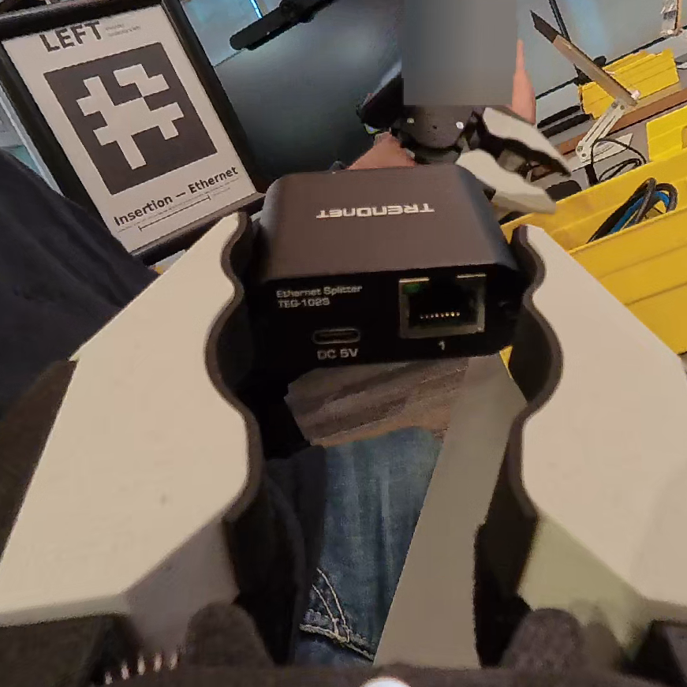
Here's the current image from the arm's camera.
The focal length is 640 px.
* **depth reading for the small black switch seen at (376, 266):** 11.6cm
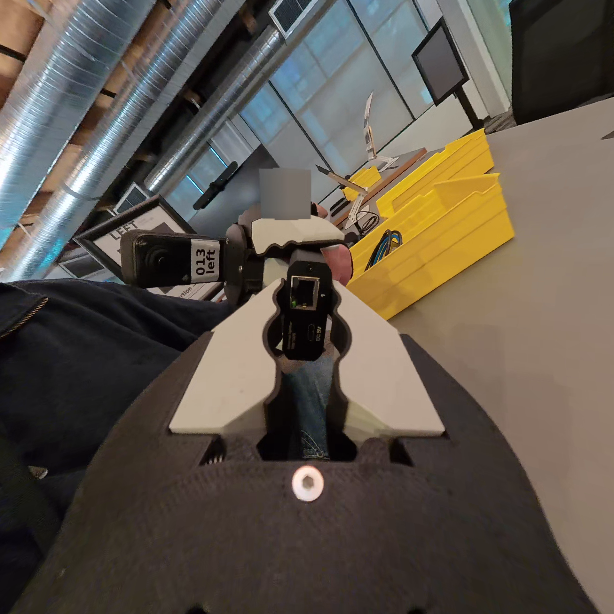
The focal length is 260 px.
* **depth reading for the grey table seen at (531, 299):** 29.7cm
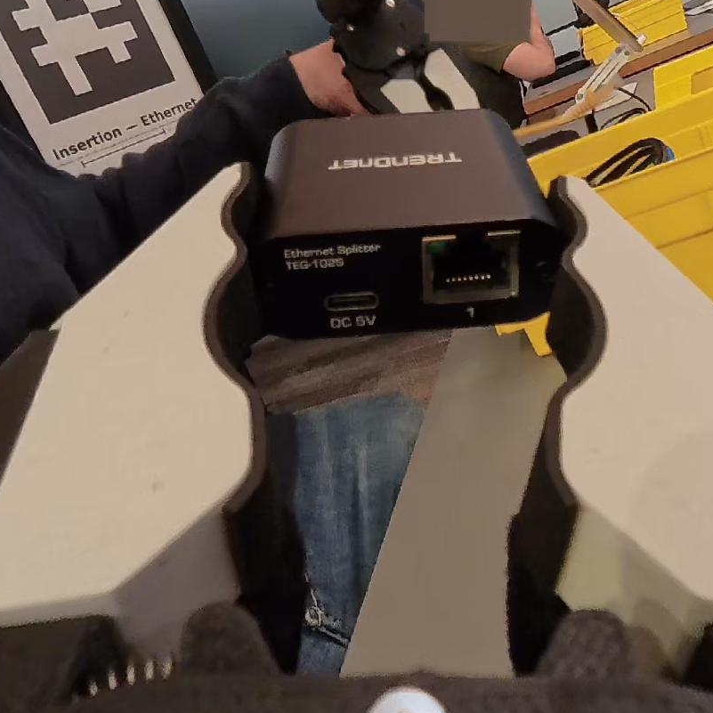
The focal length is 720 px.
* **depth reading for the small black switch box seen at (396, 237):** 11.5cm
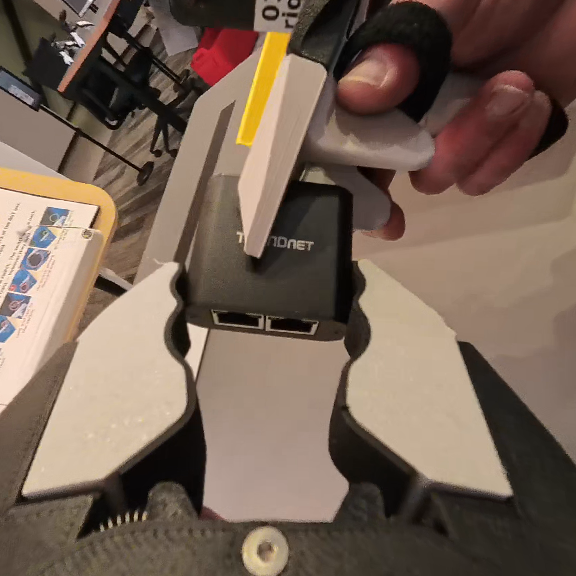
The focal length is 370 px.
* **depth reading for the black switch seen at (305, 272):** 11.6cm
